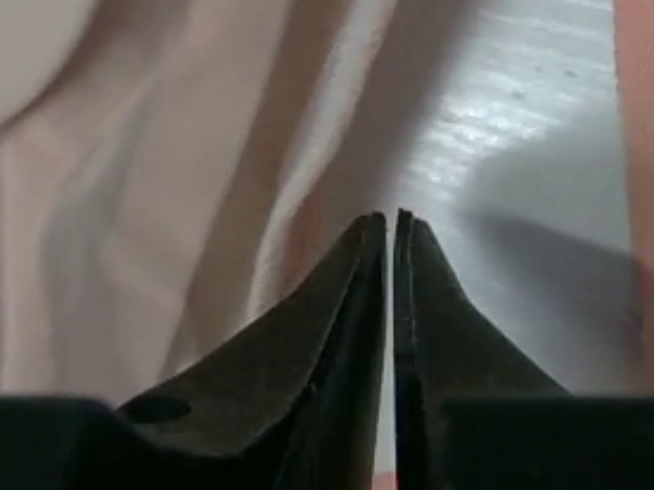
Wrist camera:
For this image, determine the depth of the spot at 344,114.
In camera coordinates, the spot at 344,114 has a depth of 5.9 in.
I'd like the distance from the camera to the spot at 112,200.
The distance between the lens and the spot at 112,200 is 6.1 in.
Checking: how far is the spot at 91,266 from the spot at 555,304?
From the spot at 91,266 to the spot at 555,304 it is 3.0 in.
